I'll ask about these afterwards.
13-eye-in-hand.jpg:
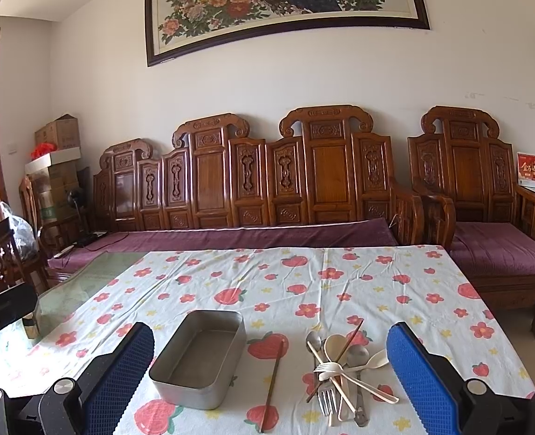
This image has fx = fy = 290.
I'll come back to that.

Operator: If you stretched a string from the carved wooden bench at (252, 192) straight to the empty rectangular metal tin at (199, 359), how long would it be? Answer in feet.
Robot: 4.0 feet
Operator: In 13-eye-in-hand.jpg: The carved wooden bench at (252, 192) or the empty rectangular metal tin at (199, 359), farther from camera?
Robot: The carved wooden bench
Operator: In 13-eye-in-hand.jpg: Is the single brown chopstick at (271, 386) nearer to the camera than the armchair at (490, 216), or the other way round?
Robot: The single brown chopstick
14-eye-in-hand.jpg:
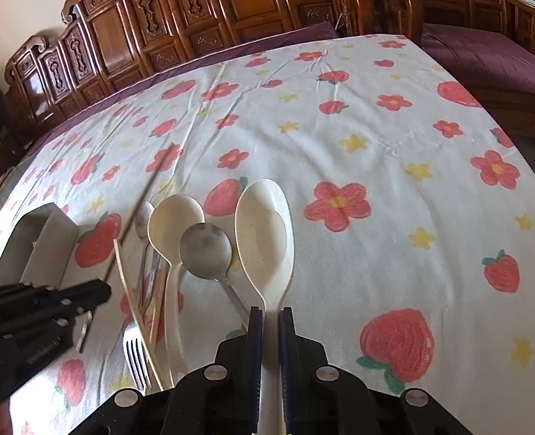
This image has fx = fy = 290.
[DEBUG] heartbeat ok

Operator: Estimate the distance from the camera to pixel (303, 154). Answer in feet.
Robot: 0.9 feet
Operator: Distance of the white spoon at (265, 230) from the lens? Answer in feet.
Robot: 0.5 feet
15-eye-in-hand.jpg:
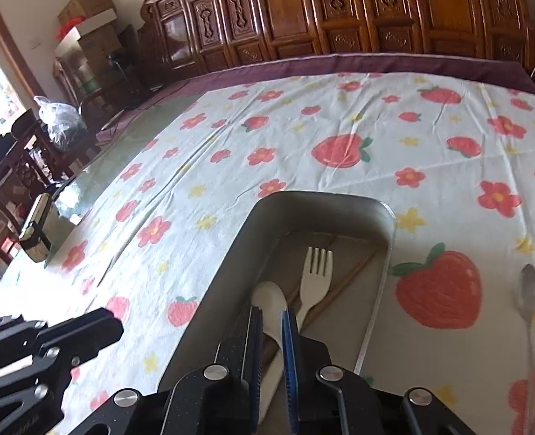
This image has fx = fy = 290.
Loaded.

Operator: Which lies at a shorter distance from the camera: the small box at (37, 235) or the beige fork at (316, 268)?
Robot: The beige fork
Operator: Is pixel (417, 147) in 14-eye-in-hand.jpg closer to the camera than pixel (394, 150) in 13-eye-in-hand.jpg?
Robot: Yes
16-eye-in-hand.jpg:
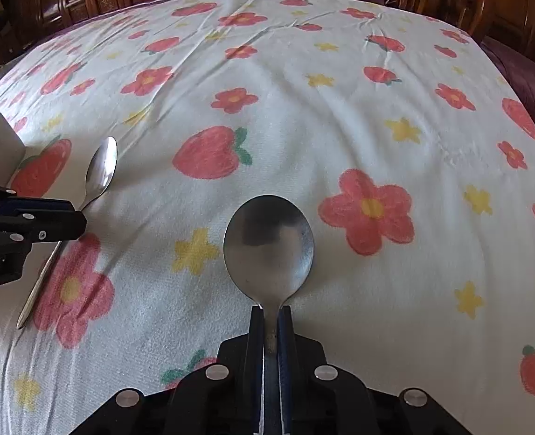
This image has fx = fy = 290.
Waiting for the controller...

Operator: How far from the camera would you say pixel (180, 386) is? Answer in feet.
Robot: 0.2 feet
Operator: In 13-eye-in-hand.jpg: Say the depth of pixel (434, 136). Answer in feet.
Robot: 4.5 feet
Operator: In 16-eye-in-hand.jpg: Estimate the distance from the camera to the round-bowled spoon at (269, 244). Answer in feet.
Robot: 0.4 feet
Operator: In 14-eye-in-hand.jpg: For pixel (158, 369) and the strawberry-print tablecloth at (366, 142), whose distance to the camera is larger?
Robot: The strawberry-print tablecloth at (366, 142)
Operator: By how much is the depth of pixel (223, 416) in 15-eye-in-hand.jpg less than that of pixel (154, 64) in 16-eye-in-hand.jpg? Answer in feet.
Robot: 0.7 feet
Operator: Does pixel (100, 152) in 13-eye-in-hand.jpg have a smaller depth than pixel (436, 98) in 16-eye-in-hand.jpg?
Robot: No
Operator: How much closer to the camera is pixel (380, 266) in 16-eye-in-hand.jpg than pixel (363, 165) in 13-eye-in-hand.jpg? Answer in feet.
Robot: 4.4 feet
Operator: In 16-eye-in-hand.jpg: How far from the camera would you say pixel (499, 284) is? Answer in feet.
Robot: 0.4 feet
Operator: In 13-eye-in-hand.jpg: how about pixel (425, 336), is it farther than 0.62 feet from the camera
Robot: Yes
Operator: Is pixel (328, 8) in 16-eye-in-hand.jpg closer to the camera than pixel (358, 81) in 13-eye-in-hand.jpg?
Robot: Yes
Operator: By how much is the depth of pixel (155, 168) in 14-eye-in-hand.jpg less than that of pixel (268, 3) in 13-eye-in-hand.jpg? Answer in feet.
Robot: 3.4 feet
